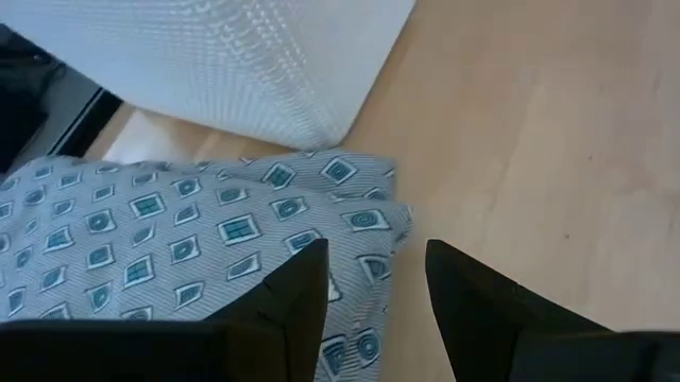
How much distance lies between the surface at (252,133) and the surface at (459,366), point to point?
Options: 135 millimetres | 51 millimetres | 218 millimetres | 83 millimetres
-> 218 millimetres
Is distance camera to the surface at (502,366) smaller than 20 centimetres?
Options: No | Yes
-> Yes
